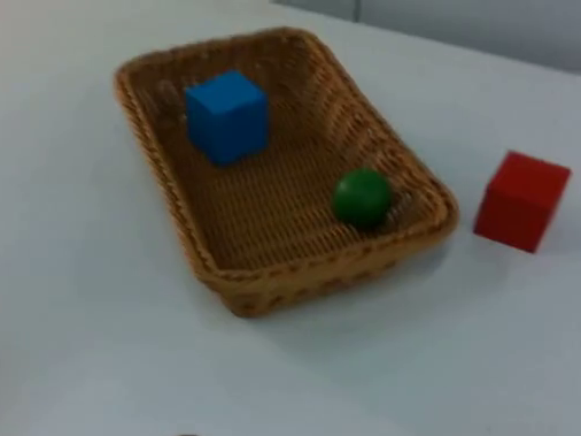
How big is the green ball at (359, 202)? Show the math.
True size ≈ 4.2 cm
Endpoints: (352, 225), (371, 170)
Size in pixels = √((371 − 352)² + (225 − 170)²) = 58 px
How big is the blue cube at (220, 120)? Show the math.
True size ≈ 7.3 cm
Endpoints: (188, 134), (266, 102)
Size in pixels = √((266 − 188)² + (134 − 102)²) = 84 px
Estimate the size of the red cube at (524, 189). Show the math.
True size ≈ 6.4 cm
Endpoints: (505, 243), (536, 159)
Size in pixels = √((536 − 505)² + (243 − 159)²) = 90 px
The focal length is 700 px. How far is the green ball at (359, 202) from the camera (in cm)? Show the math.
Distance = focal length × true size ÷ size in pixels = 700 × 4.2 ÷ 58 = 50.7 cm
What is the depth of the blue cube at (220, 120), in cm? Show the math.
Distance = focal length × true size ÷ size in pixels = 700 × 7.3 ÷ 84 = 60.8 cm
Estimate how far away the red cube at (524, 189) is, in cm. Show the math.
Distance = focal length × true size ÷ size in pixels = 700 × 6.4 ÷ 90 = 49.8 cm
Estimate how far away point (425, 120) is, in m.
0.642
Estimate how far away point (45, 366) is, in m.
0.477
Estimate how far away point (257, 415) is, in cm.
44.2
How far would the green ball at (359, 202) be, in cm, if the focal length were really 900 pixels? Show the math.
Distance = focal length × true size ÷ size in pixels = 900 × 4.2 ÷ 58 = 65.2 cm
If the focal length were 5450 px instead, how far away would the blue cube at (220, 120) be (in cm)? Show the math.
Distance = focal length × true size ÷ size in pixels = 5450 × 7.3 ÷ 84 = 473.6 cm
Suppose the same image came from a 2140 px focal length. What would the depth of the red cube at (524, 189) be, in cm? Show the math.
Distance = focal length × true size ÷ size in pixels = 2140 × 6.4 ÷ 90 = 152.2 cm
